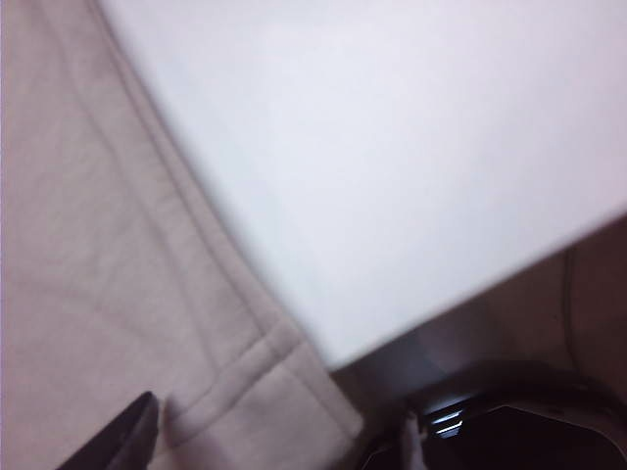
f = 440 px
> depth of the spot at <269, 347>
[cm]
9.1
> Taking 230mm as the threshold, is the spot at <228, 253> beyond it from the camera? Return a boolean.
false
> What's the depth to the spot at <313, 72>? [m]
0.088
